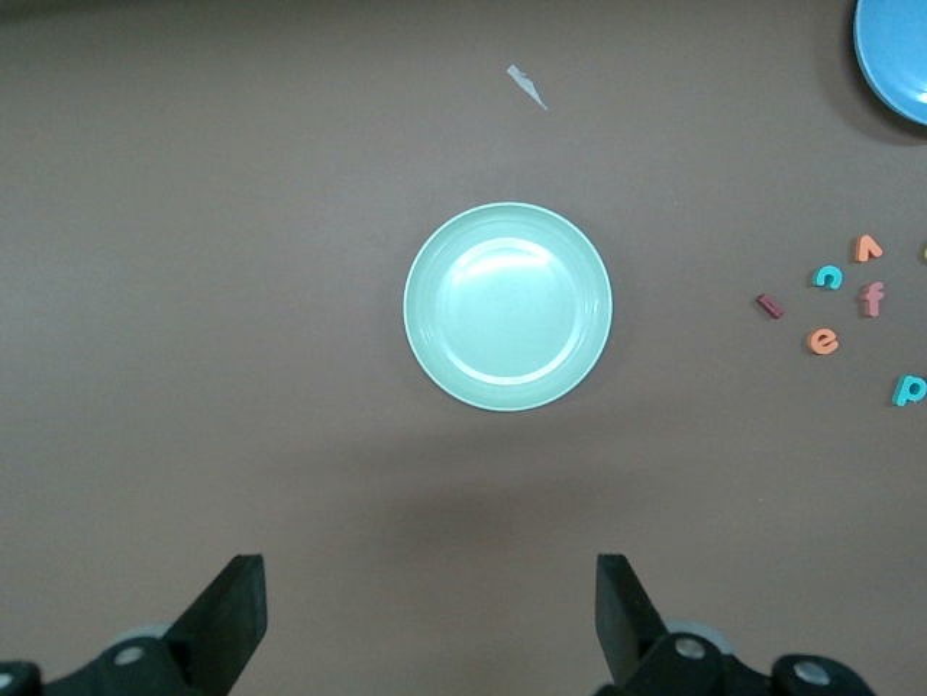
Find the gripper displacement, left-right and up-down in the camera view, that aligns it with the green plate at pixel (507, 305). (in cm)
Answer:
Right by 4.8 cm and up by 7.6 cm.
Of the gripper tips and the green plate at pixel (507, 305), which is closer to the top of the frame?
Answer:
The green plate at pixel (507, 305).
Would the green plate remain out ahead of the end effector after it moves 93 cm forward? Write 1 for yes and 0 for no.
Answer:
0
